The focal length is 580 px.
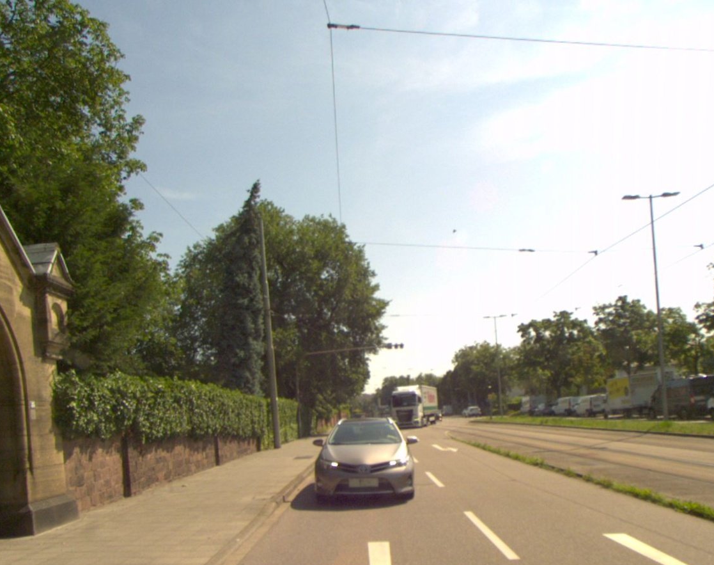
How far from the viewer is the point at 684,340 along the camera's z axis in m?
39.2

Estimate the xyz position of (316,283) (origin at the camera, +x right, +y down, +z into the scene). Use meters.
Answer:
(-2.91, 0.35, 42.26)

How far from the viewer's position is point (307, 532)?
25.4ft

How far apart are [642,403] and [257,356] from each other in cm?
2754

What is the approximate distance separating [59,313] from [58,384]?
1.13 metres

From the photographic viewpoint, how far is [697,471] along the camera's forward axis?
11913 millimetres

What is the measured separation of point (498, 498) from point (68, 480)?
290 inches

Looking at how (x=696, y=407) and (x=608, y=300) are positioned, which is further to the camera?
(x=608, y=300)

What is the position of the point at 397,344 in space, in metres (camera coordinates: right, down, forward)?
(2.54, 4.14, 37.83)

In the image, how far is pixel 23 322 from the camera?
8.21 metres

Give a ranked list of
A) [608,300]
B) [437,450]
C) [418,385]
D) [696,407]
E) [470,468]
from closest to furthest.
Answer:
[470,468], [437,450], [696,407], [608,300], [418,385]

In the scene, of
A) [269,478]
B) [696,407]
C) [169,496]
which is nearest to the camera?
[169,496]

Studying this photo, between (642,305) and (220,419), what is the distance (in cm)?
4209

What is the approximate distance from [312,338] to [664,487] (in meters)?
33.0

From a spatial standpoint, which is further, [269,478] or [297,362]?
[297,362]

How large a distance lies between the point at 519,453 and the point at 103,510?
13703 mm

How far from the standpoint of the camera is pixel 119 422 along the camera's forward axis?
10483 millimetres

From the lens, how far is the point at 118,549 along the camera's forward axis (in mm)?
6940

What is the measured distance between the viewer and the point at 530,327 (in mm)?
69507

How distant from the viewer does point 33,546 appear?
728 cm

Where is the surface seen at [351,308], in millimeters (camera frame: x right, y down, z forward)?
(-497, 2150, 43785)

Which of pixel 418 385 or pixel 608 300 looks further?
pixel 418 385

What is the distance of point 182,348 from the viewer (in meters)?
37.7
